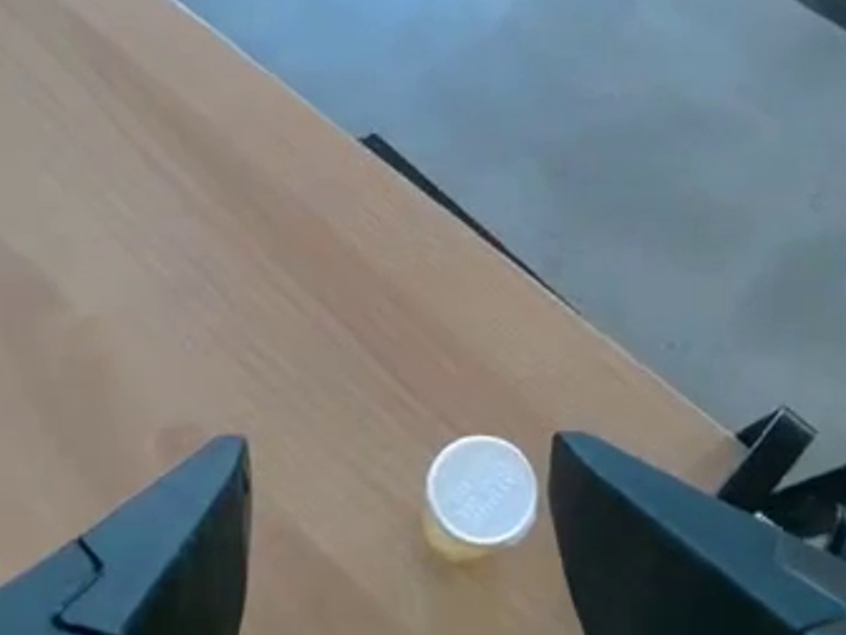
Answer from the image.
In this camera frame, is the small yellowish bottle at pixel 484,497 above or below where the gripper is pointing, i.e. should it move up or down?
a) down b) up
a
In order to align with the small yellowish bottle at pixel 484,497, should the arm translate left or right?
a) right b) left
a
Tell me the along-axis distance from the gripper's tips to the small yellowish bottle at pixel 484,497.
a) 21 millimetres b) 48 millimetres c) 32 millimetres d) 72 millimetres
d
